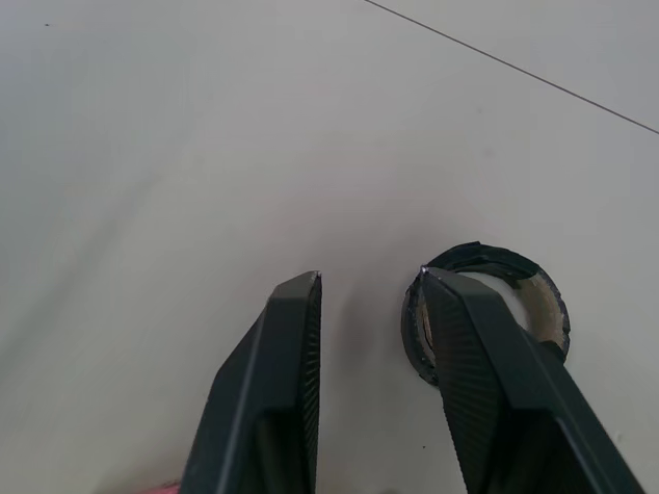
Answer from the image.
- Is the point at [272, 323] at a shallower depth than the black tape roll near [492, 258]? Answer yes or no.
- yes
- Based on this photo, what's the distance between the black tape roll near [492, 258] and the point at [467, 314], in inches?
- 2.0 in
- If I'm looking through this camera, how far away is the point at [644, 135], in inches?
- 6.7 in
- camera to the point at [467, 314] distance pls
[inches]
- 2.7 in
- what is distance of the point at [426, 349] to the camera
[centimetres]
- 10.3 cm
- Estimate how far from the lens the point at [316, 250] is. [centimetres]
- 12.9 cm
